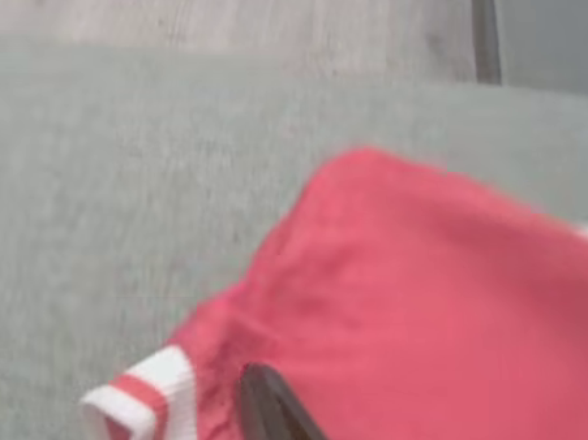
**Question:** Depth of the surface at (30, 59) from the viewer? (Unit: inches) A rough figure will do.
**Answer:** 9

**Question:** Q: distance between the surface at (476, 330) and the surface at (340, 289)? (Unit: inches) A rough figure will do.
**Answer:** 1

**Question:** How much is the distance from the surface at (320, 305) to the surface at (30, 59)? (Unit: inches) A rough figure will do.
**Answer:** 6

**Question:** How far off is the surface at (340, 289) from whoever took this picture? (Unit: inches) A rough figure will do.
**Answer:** 4

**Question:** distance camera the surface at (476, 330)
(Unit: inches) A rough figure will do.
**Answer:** 5

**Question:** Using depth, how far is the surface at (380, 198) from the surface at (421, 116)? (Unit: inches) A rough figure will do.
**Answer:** 4

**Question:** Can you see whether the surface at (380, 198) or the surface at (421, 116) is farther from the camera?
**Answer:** surface at (421, 116)

